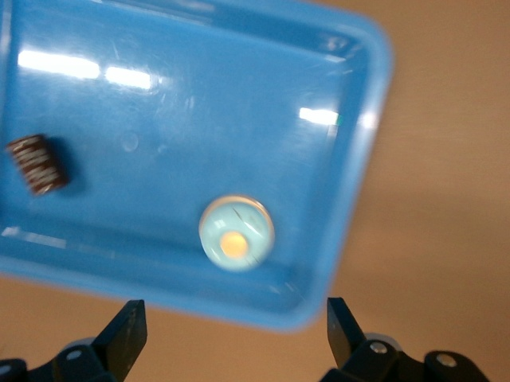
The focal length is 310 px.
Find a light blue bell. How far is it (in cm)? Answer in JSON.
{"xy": [237, 232], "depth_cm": 24.1}
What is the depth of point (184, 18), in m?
0.247
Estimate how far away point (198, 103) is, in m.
0.259
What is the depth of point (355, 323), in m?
0.123
